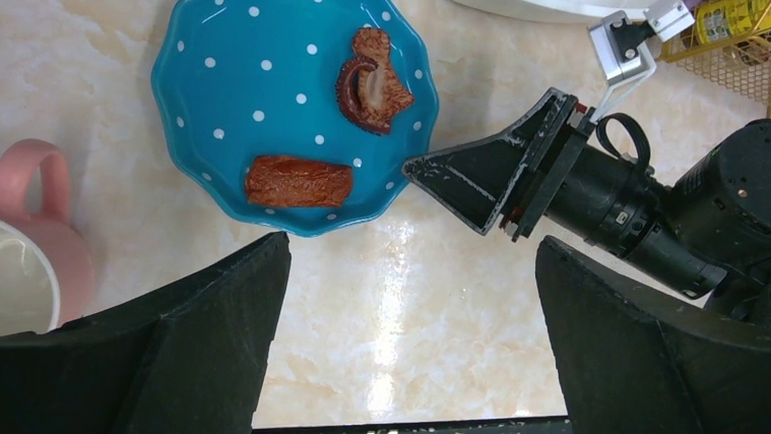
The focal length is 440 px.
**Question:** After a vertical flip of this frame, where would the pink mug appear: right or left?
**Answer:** Left.

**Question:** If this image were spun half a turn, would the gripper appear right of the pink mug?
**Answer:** No.

